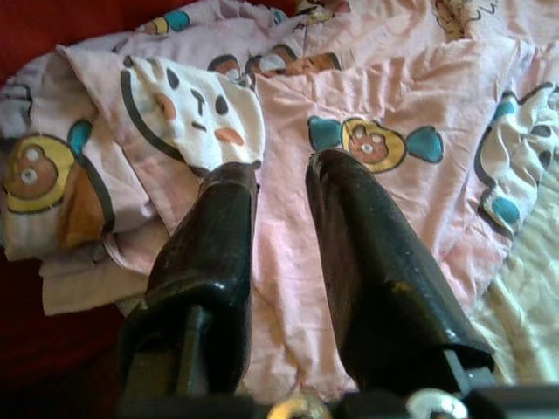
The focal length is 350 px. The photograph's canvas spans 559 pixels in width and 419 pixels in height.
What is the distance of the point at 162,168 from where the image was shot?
1.112 ft

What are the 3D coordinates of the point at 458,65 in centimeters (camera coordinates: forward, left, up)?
(40.4, -21.3, 16.5)

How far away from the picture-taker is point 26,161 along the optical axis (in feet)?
1.037

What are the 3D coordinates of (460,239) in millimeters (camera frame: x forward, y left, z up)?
(335, -179, -33)

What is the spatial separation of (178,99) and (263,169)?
11.1cm

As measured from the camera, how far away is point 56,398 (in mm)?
792

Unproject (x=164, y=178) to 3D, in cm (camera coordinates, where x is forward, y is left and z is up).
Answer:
(33.9, 11.0, 2.6)

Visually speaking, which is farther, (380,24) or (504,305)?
(380,24)

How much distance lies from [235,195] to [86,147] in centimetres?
30.9

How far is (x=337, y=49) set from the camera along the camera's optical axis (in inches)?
19.75

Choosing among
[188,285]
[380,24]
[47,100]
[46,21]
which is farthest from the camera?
[380,24]

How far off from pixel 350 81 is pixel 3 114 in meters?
0.413

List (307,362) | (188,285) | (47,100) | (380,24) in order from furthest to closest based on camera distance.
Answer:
(380,24)
(47,100)
(307,362)
(188,285)

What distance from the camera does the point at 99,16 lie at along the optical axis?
45.4 cm

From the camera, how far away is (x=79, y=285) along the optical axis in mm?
372

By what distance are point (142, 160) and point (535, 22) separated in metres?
0.627

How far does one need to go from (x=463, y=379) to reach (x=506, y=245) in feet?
1.106

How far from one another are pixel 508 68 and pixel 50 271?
1.873ft

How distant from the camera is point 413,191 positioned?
35.9 cm

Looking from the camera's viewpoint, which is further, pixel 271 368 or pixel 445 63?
pixel 445 63

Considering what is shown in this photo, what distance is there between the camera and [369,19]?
0.555 metres

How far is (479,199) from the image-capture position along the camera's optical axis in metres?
0.356

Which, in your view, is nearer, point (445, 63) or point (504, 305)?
point (504, 305)
